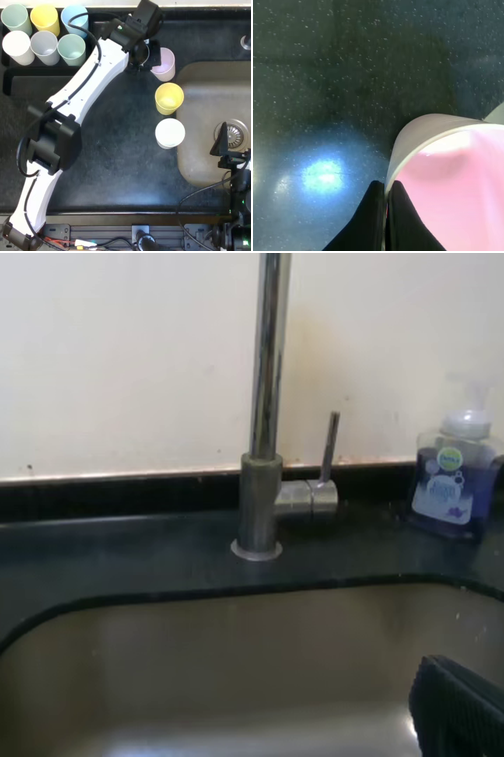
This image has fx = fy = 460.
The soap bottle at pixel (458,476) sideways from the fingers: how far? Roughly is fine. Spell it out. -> Right by two hundred forty millimetres.
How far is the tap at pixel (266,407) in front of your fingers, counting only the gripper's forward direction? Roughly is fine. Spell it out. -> Two hundred eighty-six millimetres.
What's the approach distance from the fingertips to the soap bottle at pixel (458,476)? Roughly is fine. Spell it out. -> Three hundred seventeen millimetres.
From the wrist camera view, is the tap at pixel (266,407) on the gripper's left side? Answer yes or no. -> No.
